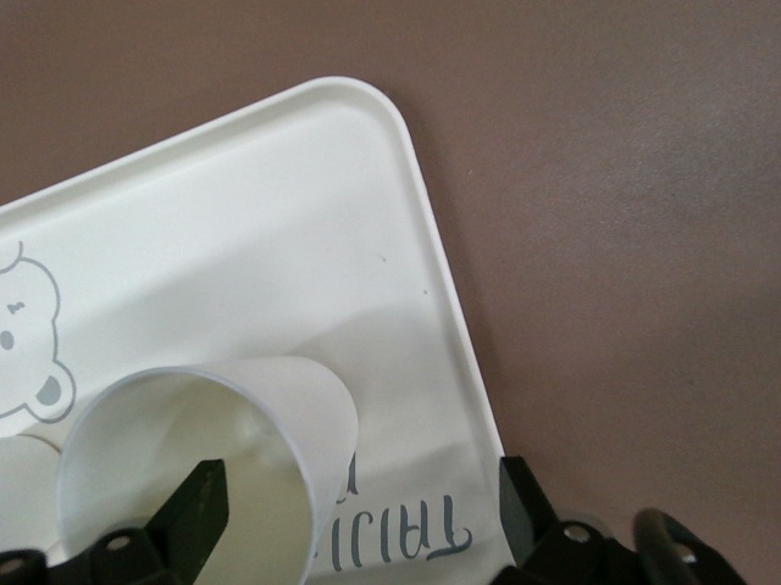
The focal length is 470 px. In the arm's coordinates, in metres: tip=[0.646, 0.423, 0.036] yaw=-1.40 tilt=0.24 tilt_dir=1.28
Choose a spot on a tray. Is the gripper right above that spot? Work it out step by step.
Tray: pixel (272, 230)
Going straight down, the gripper lands at: (362, 466)
Offset right in the image ≈ -0.048 m
Offset up in the image ≈ 0.087 m
Image right, in the arm's axes = (cos(yaw), sin(yaw)) = (cos(-1.40), sin(-1.40)) = (0.170, -0.985)
Image up, in the arm's axes = (-sin(yaw), cos(yaw)) = (0.985, 0.170)
Move = offset right · image right + offset up · image up = -0.048 · (0.170, -0.985) + 0.087 · (0.985, 0.170) = (0.078, 0.062) m
Goal = tip + move = (0.646, 0.423) + (0.078, 0.062) = (0.724, 0.485) m
Distance to move = √(0.078² + 0.062²) = 0.100 m
Lined up (within 0.02 m)? 0.100 ≥ 0.02, so no
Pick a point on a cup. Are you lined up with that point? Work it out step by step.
Cup: pixel (277, 417)
Going straight down, the gripper lands at: (362, 466)
Offset right in the image ≈ -0.013 m
Offset up in the image ≈ 0.028 m
Image right, in the arm's axes = (cos(yaw), sin(yaw)) = (cos(-1.40), sin(-1.40)) = (0.170, -0.985)
Image up, in the arm's axes = (-sin(yaw), cos(yaw)) = (0.985, 0.170)
Move = offset right · image right + offset up · image up = -0.013 · (0.170, -0.985) + 0.028 · (0.985, 0.170) = (0.025, 0.018) m
Goal = tip + move = (0.646, 0.423) + (0.025, 0.018) = (0.671, 0.441) m
Distance to move = √(0.025² + 0.018²) = 0.031 m
Lined up (within 0.02 m)? 0.031 ≥ 0.02, so no
